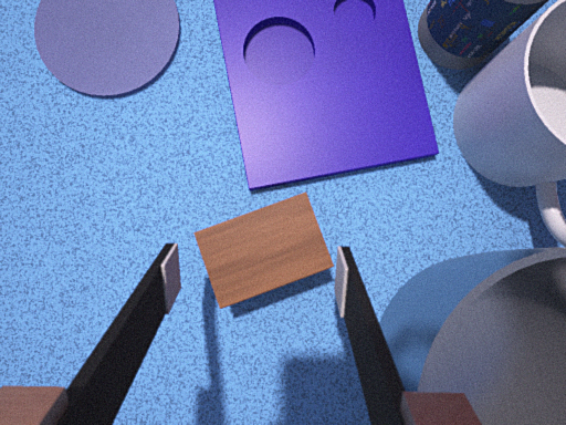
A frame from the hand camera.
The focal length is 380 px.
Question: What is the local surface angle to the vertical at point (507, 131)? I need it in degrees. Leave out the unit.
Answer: 1

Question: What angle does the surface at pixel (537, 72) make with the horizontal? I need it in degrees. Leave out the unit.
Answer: 0

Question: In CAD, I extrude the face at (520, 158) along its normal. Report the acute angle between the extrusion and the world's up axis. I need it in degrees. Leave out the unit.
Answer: 89

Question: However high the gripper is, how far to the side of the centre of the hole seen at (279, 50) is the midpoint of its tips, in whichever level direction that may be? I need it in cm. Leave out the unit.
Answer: 13

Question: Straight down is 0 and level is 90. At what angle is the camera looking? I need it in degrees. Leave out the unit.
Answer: 5

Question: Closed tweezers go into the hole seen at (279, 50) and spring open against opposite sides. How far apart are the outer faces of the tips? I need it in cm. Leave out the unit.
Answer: 4

